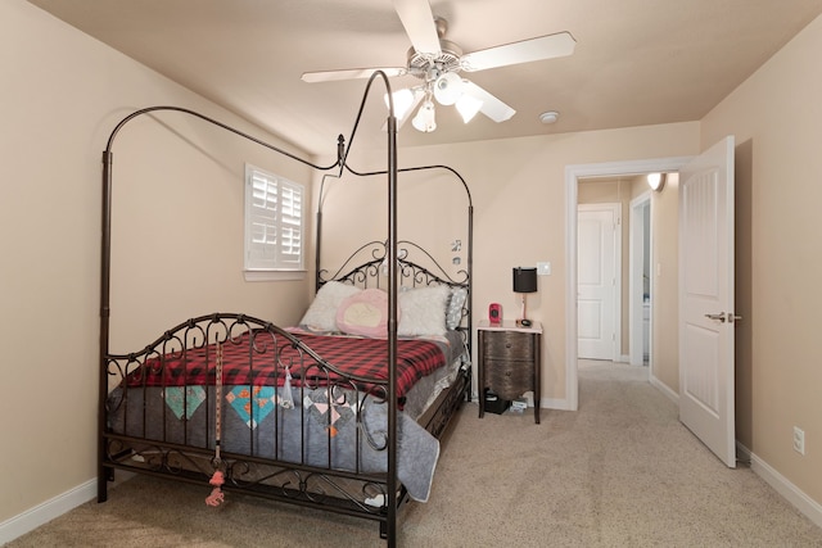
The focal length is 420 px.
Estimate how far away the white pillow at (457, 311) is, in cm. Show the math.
Edges: (460, 287), (450, 330)
Real span ≈ 37.4 cm
Span in the image = √((460 − 450)² + (330 − 287)²) = 44 px
Distance = focal length × real span / span in the image = 420 × 37.4 / 44 = 357.0 cm
